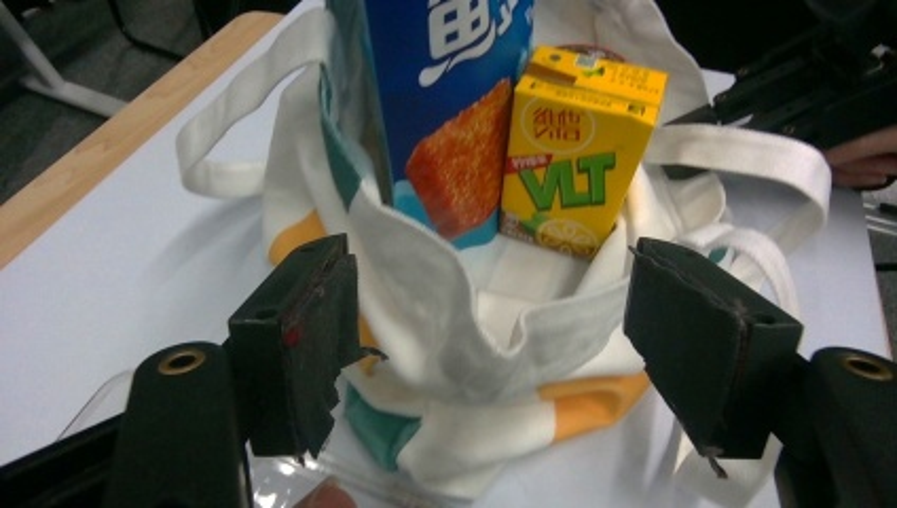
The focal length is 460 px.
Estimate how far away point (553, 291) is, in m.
0.269
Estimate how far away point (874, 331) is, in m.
0.257
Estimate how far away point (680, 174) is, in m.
0.293
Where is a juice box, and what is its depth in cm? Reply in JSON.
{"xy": [576, 149], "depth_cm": 21.9}
